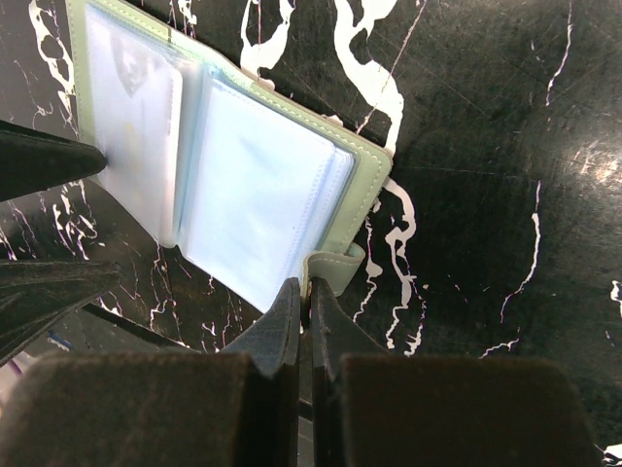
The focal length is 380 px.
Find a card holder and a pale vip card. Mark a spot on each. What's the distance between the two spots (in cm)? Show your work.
Card holder: pixel (264, 192), depth ≈ 15.3 cm
Pale vip card: pixel (137, 85), depth ≈ 16.0 cm
Offset across the image ≈ 7.2 cm
Depth offset = 16.0 - 15.3 = 0.7 cm
Distance = √(offset across the image² + depth offset²) = √(7.2² + 0.7²) = 7.2 cm
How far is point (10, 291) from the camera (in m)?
0.14
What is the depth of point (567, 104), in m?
0.10
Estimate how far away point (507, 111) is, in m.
0.11
